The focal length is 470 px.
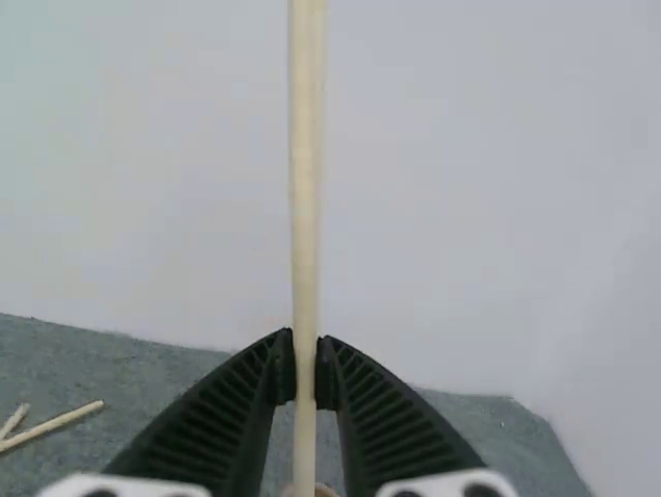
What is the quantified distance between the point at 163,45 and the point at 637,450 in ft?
1.83

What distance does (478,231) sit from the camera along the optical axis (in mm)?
474

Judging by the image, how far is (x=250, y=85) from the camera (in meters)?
0.38

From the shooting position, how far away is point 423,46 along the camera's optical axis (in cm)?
38.5

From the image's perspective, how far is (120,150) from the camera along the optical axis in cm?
39.2

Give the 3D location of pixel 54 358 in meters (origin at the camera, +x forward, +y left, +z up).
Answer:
(0.389, 0.225, -0.090)

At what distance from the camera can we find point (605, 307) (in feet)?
1.67

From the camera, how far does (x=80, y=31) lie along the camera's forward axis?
1.141 ft

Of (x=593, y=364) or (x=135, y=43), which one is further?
(x=593, y=364)

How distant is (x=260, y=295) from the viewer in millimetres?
470

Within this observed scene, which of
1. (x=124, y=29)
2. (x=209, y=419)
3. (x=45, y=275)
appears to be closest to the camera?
(x=209, y=419)

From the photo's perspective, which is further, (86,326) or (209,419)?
(86,326)

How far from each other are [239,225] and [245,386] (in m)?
0.34

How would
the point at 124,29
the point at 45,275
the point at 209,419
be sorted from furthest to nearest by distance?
the point at 45,275, the point at 124,29, the point at 209,419

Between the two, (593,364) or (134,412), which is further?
(593,364)

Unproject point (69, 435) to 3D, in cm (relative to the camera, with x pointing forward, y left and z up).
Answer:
(33.4, 18.4, -13.1)

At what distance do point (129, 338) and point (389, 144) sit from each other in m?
0.30

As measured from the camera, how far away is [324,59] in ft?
1.24

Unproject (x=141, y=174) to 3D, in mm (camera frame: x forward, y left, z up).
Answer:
(402, 160, 63)

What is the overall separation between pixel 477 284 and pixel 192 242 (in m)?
0.30

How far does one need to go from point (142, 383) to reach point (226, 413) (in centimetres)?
33.9

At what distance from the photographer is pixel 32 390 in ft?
1.17

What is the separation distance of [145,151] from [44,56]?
0.310 feet
